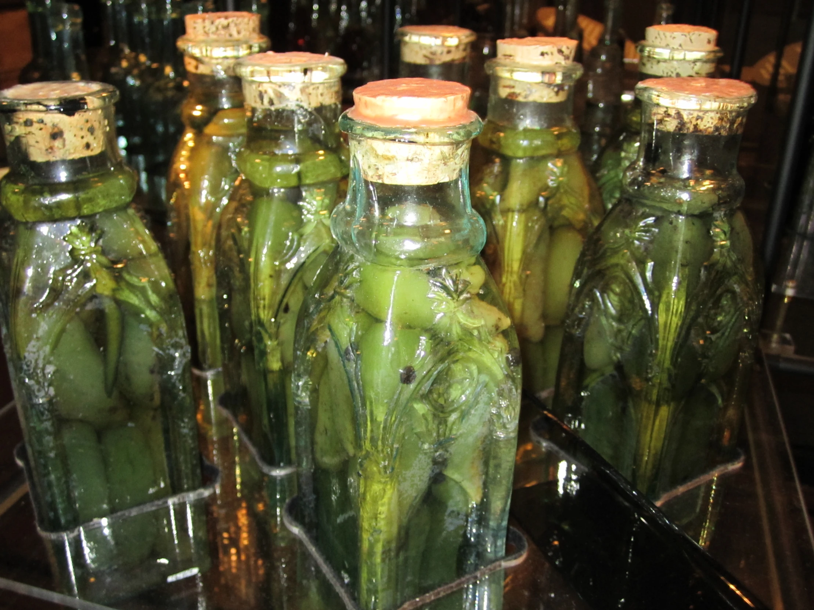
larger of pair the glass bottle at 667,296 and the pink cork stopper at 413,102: the glass bottle
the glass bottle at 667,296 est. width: 4 in
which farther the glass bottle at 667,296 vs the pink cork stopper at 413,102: the glass bottle
